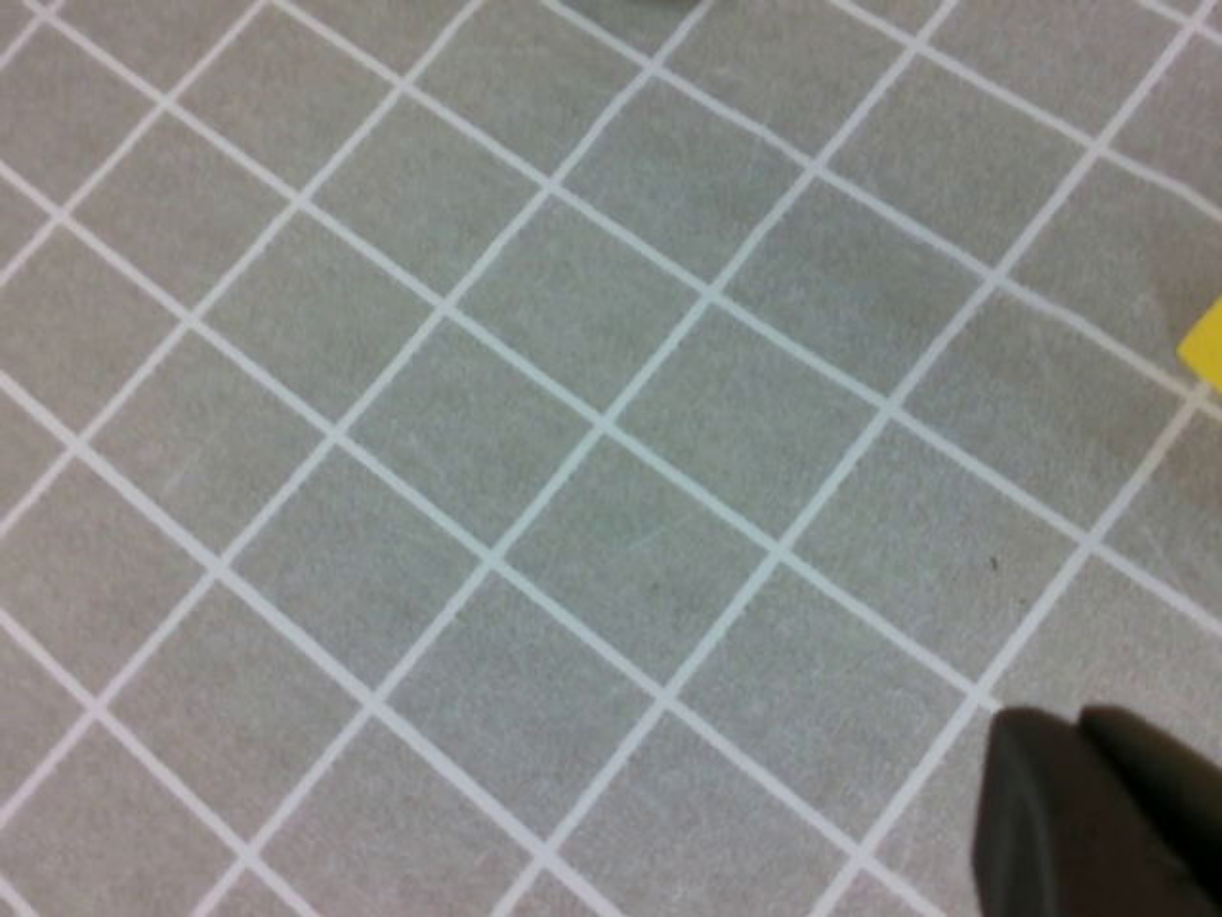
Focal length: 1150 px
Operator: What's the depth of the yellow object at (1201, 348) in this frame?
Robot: 23.7cm
